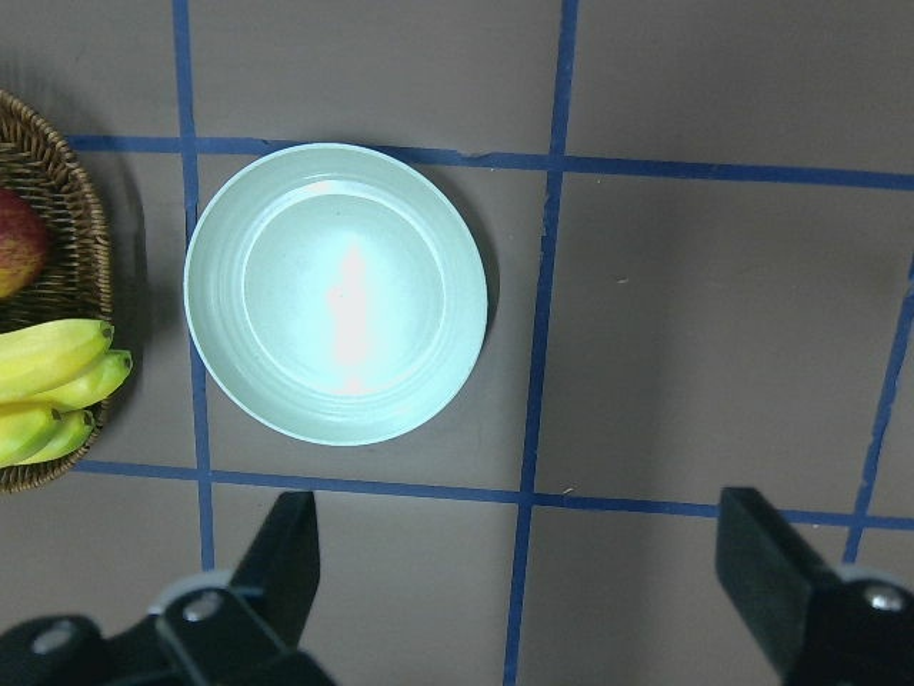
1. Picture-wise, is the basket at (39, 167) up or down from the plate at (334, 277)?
Up.
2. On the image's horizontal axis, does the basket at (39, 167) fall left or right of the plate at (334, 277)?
Left.
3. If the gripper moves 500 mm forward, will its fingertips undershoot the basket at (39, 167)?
No.
